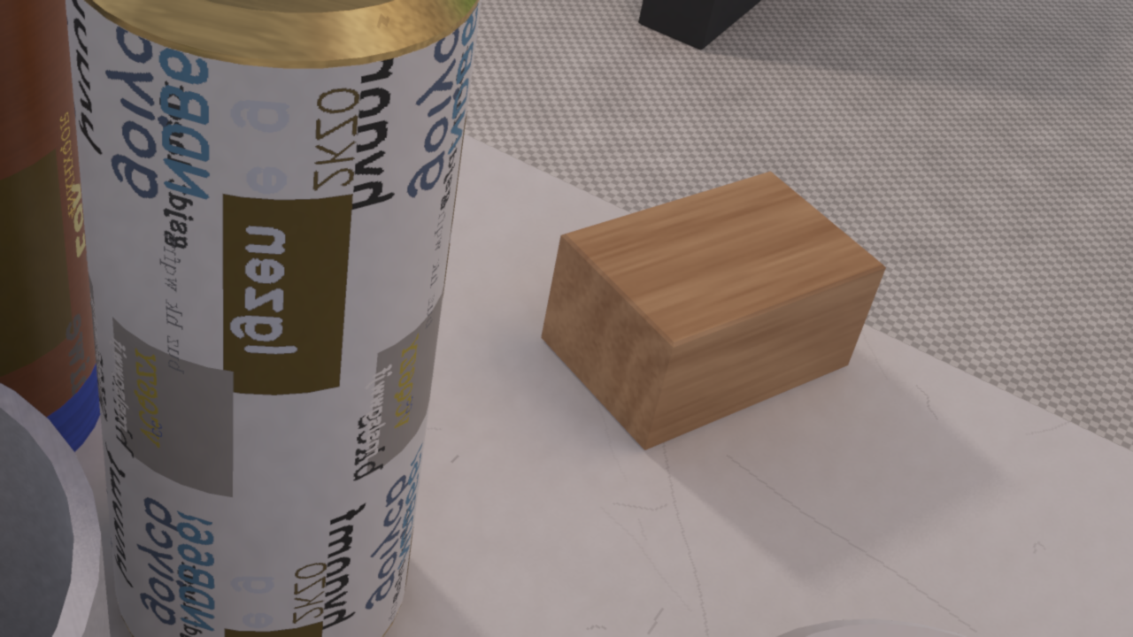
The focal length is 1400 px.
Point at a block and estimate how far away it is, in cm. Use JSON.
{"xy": [707, 305], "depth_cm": 29.8}
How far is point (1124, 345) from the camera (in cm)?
152.1
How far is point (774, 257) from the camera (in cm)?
31.5
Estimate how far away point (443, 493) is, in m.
0.29
